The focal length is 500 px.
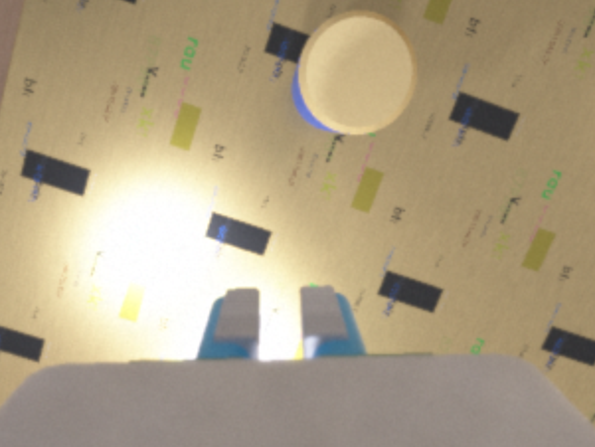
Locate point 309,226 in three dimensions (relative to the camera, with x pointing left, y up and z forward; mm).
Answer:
(-10, -3, 414)

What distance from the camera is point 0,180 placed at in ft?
1.30

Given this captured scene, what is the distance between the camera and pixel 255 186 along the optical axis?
40.5 centimetres

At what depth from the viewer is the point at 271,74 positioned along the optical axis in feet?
1.27

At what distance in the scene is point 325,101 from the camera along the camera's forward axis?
0.28 meters

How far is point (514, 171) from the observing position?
1.352ft

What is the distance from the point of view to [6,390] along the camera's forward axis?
43.1 cm

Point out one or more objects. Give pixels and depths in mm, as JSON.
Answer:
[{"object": "can", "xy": [354, 74], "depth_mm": 273}]

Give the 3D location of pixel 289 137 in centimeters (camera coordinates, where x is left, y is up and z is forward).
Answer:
(0.6, 6.9, 39.8)

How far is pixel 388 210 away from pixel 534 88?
0.487ft

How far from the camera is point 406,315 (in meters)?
0.43

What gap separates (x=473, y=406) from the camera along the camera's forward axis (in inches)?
2.51
